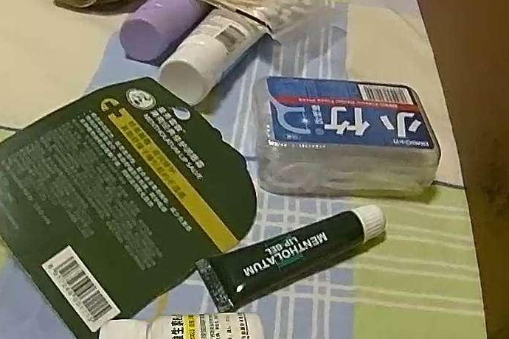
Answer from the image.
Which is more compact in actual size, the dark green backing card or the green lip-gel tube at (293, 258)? green lip-gel tube
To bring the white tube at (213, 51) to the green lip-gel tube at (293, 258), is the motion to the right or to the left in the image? right
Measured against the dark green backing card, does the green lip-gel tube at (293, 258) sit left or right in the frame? right
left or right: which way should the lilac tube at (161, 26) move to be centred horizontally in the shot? right
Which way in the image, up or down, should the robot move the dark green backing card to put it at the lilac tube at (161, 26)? up
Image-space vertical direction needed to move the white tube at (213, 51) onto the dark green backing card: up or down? down
